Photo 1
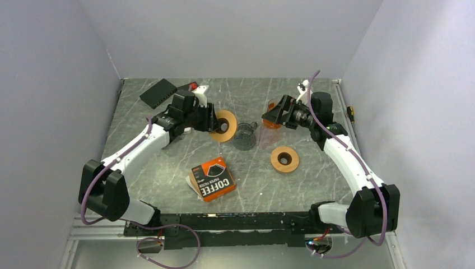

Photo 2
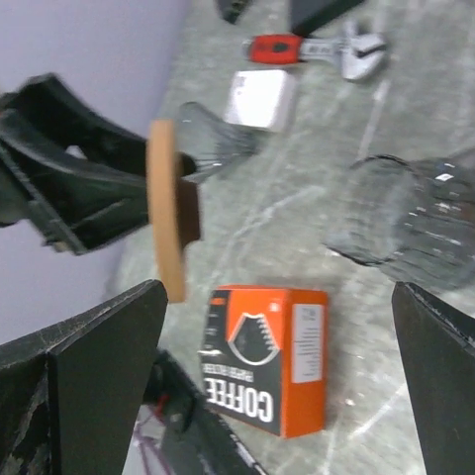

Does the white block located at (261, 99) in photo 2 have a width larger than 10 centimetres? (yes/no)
No
